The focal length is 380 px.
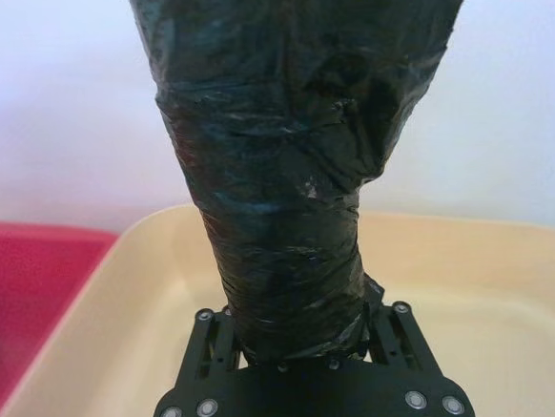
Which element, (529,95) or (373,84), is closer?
(373,84)

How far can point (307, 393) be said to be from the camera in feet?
0.345

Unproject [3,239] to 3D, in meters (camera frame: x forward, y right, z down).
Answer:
(0.278, -0.201, 0.023)

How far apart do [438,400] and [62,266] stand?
11.02 inches

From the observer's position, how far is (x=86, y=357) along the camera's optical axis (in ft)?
0.753

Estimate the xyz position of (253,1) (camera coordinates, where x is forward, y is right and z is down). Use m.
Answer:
(0.062, -0.004, -0.035)

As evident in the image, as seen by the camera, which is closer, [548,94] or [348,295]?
[348,295]

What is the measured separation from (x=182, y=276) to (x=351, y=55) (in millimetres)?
294

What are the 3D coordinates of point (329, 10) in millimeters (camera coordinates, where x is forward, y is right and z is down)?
(63, 9, -34)

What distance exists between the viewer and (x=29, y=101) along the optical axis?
301 mm

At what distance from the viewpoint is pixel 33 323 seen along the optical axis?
291mm

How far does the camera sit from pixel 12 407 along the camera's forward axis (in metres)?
0.176

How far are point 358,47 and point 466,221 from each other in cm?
26.2

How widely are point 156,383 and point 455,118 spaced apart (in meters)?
0.288

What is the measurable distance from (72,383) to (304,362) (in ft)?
0.557

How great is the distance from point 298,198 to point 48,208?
36.4 centimetres

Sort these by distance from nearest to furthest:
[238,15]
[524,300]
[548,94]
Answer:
[238,15]
[548,94]
[524,300]

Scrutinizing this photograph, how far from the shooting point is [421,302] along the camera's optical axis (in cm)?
32.3

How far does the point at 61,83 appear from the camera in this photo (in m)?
0.289

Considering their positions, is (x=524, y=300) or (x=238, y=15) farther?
(x=524, y=300)

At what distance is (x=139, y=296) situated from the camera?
29.1cm

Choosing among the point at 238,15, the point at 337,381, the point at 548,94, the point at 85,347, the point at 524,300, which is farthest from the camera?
the point at 524,300

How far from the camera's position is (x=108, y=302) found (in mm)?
251
